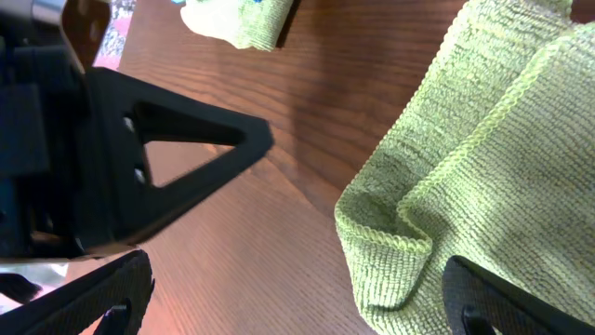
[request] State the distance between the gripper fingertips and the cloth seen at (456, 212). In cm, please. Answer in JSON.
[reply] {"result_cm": 7.0}
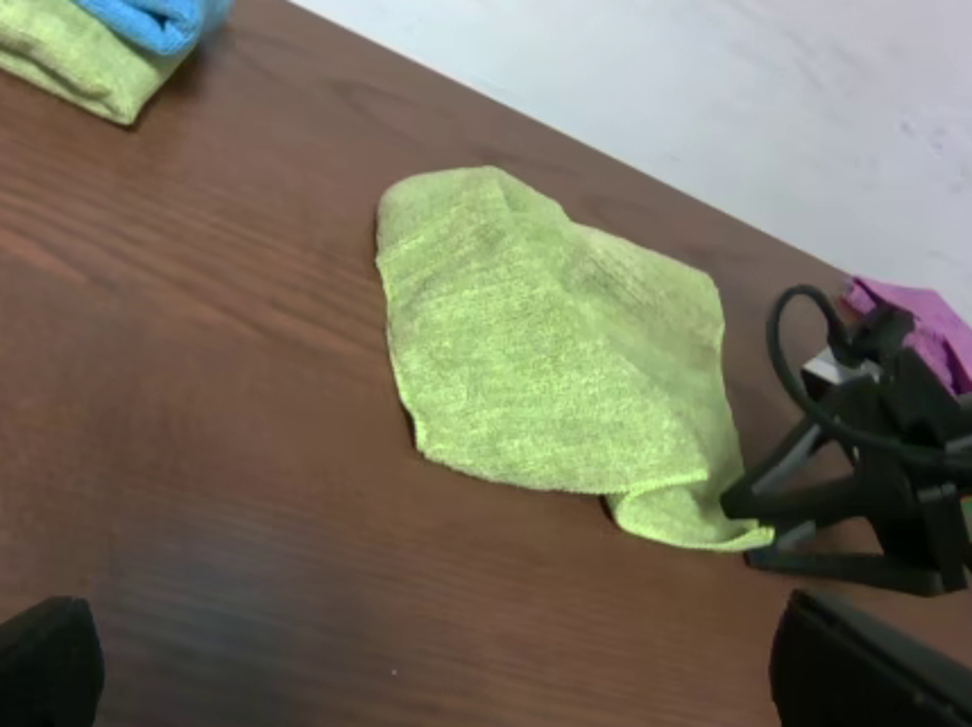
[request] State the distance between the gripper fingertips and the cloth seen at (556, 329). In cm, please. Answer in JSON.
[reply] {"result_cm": 25.2}
